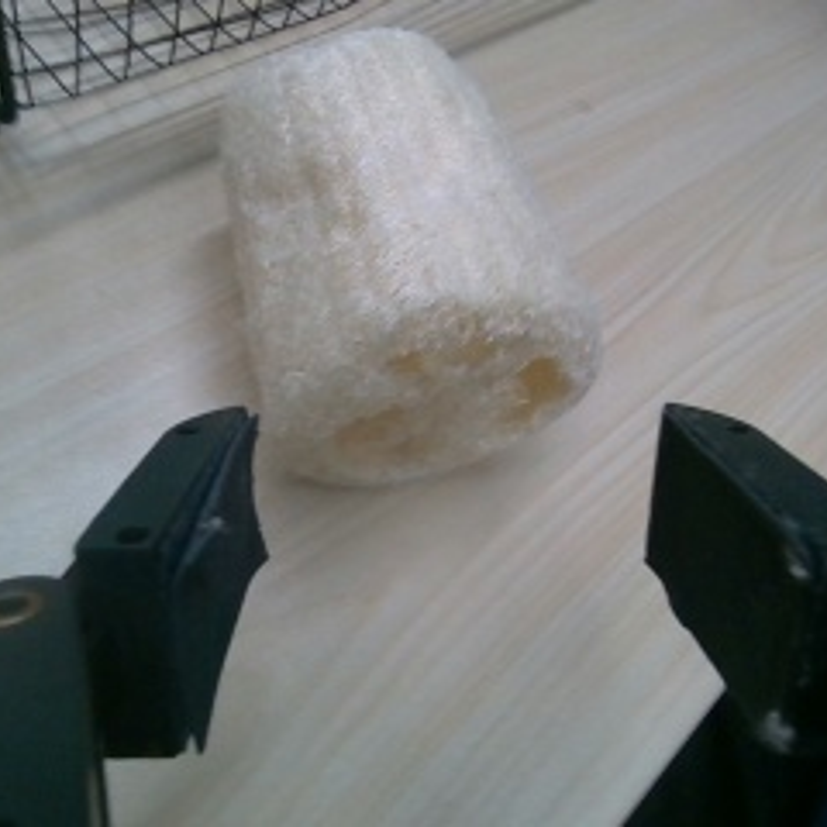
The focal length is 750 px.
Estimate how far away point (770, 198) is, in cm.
28.4
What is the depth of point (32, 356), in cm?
16.1
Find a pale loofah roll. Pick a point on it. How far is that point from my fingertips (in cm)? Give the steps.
Where the fingertips would meet: pixel (446, 463), depth ≈ 11.4 cm
Pale loofah roll: pixel (422, 318), depth ≈ 11.6 cm
Ahead = object depth - fingertip depth = 11.6 - 11.4 = 0.2 cm
Right of the fingertips ≈ -0.4 cm
Down from the fingertips ≈ -2.2 cm
Straight-line distance = √(ahead² + right² + down²) = √(0.2² + (-0.4)² + (-2.2)²) = 2.2 cm
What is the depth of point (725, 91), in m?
0.307
